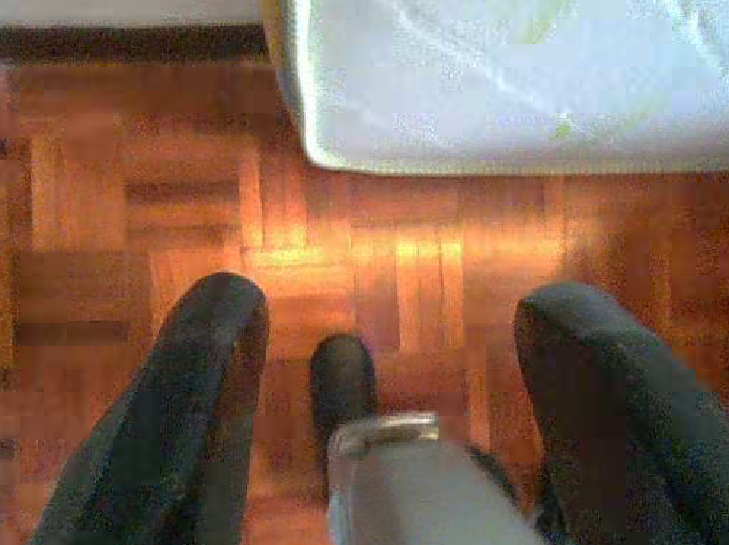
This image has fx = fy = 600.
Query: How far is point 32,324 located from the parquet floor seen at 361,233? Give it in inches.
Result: 14.8 inches
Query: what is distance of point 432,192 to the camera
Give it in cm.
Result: 67.3 centimeters
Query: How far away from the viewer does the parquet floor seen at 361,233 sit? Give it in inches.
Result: 26.3 inches
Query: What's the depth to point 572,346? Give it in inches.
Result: 3.3 inches
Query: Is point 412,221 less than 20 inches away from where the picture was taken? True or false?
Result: false
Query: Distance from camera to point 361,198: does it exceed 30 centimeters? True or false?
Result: true
